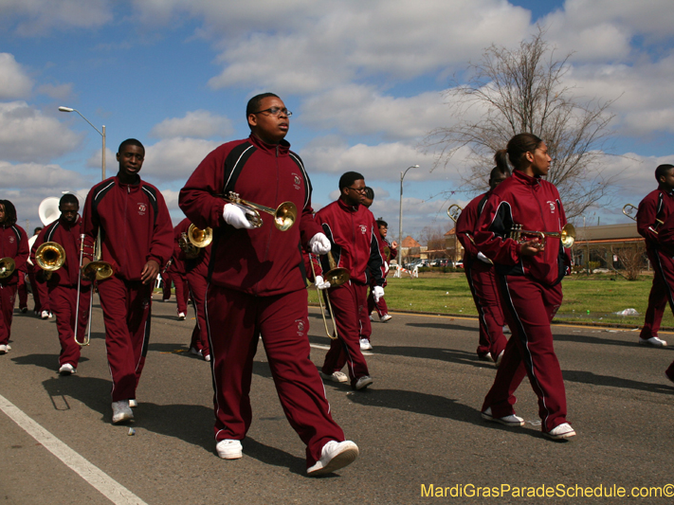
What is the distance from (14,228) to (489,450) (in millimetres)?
8840

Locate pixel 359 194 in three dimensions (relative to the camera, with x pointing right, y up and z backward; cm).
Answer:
(23, 59, -650)

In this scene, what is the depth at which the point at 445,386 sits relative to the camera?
257 inches

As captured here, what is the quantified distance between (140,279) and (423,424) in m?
2.74

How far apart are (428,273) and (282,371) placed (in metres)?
46.1

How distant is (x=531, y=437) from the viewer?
4.60 metres

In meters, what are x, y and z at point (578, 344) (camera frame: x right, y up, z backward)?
(3.53, -1.34, -9.23)

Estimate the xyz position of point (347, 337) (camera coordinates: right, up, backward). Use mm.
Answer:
(103, -846, -6284)

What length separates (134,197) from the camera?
5.72 m

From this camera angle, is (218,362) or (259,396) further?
(259,396)

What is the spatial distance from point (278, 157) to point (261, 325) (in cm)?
112

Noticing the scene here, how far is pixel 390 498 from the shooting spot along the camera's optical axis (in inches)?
137

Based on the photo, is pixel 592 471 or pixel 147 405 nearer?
pixel 592 471

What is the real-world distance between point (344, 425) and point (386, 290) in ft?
61.7

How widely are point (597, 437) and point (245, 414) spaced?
2554 mm

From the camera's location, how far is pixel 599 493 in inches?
139

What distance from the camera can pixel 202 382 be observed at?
278 inches

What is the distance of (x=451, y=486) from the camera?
12.0 feet

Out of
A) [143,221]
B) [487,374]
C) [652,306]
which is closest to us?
[143,221]

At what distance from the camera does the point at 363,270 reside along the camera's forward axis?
6.59m

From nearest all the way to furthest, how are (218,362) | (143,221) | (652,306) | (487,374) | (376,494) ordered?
(376,494), (218,362), (143,221), (487,374), (652,306)

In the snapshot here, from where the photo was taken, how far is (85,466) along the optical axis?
13.6 ft
